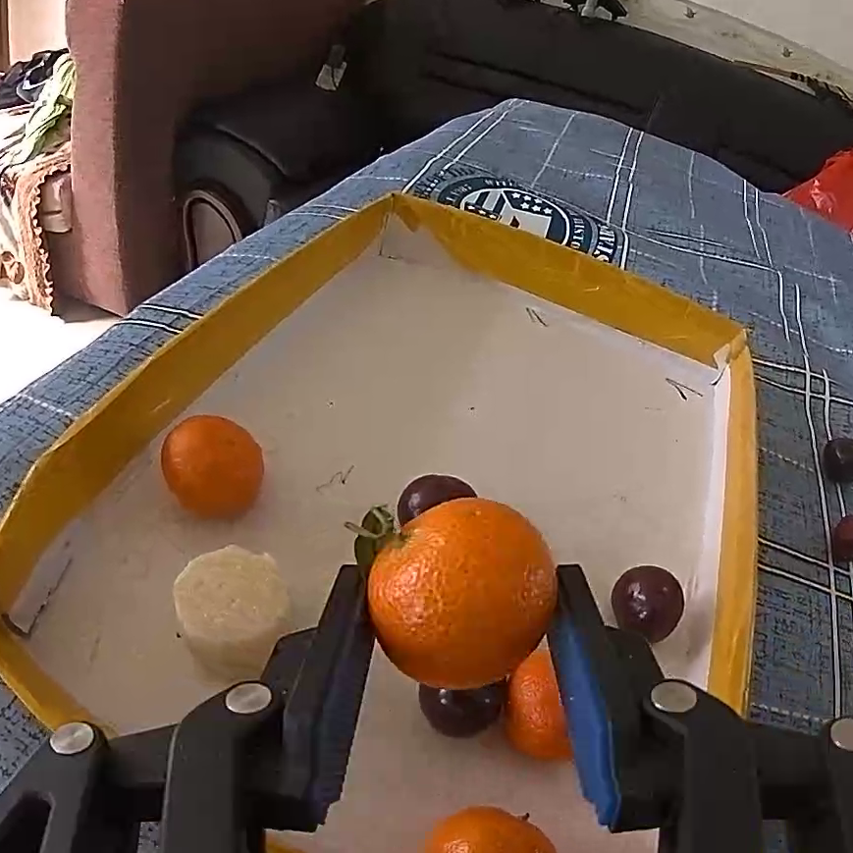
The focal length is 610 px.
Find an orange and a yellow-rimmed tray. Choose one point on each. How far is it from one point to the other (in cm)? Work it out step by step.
Orange: pixel (461, 592), depth ≈ 9.6 cm
Yellow-rimmed tray: pixel (739, 509), depth ≈ 22.4 cm
Difference in the image plane ≈ 11.2 cm
Depth difference = 22.4 - 9.6 = 12.8 cm
Distance = √(difference in the image plane² + depth difference²) = √(11.2² + 12.8²) = 17.0 cm
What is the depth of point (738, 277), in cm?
45.0
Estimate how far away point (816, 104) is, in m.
1.245
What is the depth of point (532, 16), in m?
1.318
